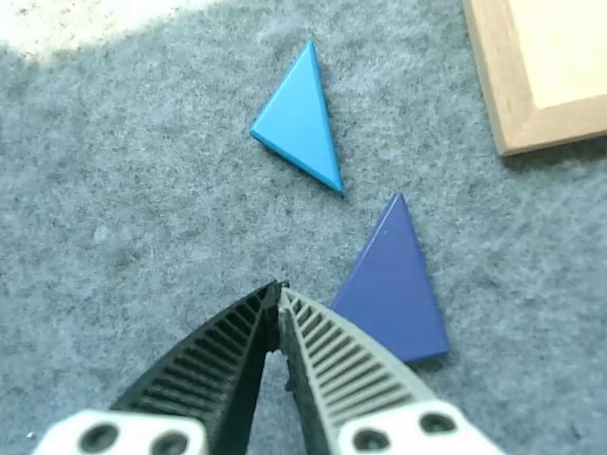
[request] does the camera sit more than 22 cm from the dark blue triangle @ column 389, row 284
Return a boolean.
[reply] false
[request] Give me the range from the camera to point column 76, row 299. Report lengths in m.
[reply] about 0.149 m
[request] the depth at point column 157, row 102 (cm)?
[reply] about 14.8 cm
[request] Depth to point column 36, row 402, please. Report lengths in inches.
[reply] about 5.9 in
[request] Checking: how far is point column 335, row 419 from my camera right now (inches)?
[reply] about 3.0 in
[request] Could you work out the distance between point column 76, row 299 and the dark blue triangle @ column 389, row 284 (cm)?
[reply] about 10.7 cm
